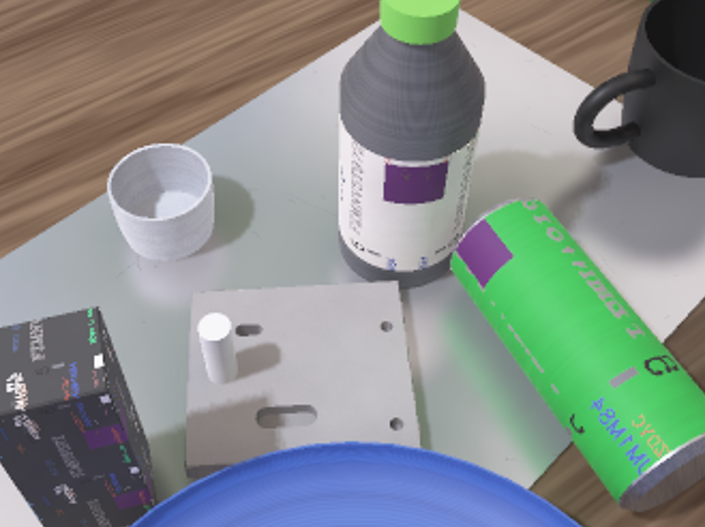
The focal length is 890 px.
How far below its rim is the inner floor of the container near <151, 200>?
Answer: 3.3 centimetres
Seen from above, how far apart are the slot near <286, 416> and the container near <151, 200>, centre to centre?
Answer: 12.9 centimetres
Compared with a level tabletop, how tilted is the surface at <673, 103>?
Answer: 87 deg
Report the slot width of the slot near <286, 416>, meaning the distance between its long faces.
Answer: 1.0 centimetres
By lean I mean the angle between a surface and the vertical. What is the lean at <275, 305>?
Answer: 90 deg
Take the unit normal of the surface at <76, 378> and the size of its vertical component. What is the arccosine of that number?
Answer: 0 deg
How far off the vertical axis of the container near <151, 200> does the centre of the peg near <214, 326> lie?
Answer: 9.7 centimetres
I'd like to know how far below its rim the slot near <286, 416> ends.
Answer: 0.7 centimetres
